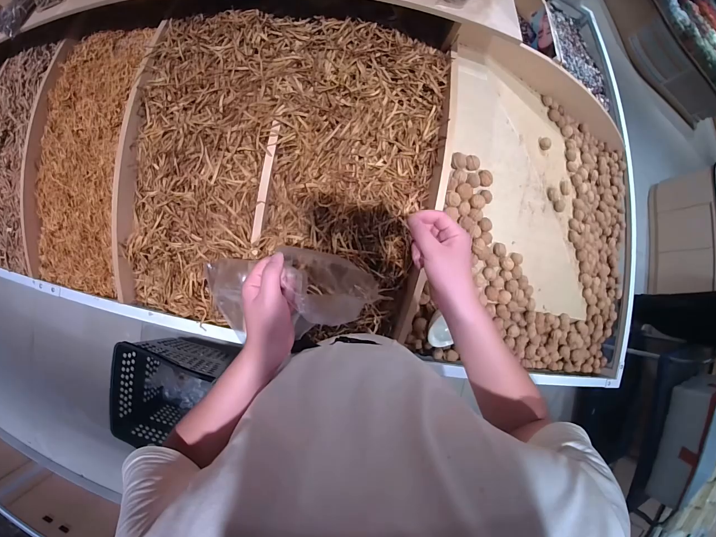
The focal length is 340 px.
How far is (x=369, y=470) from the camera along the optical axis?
0.240m

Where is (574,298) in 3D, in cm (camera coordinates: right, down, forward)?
(57.9, 7.2, 77.0)

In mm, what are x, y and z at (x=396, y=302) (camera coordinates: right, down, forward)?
(78, 68, 674)

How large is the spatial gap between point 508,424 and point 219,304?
0.543 meters

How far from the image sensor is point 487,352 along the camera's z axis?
0.421 metres

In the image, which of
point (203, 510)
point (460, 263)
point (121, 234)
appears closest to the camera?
point (203, 510)

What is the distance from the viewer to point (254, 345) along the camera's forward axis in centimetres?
38.9

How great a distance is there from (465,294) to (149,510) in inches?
16.86

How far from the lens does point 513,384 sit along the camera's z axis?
16.15 inches

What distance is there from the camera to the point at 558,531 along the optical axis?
15.9 cm

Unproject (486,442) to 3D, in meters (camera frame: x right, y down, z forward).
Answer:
(0.117, 0.151, 0.259)

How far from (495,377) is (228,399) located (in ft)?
1.159

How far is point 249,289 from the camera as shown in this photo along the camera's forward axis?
40.2cm

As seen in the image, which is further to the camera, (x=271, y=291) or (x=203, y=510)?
(x=271, y=291)

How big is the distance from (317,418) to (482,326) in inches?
9.54

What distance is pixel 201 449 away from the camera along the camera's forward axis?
1.140 feet

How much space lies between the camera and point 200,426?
0.371 meters

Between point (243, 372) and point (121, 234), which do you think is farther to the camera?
point (121, 234)

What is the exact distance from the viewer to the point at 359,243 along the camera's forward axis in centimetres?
61.0

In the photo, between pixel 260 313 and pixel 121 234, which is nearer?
pixel 260 313

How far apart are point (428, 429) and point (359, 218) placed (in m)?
0.392

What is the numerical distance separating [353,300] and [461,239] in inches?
7.36

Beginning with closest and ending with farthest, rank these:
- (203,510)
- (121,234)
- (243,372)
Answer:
(203,510) → (243,372) → (121,234)
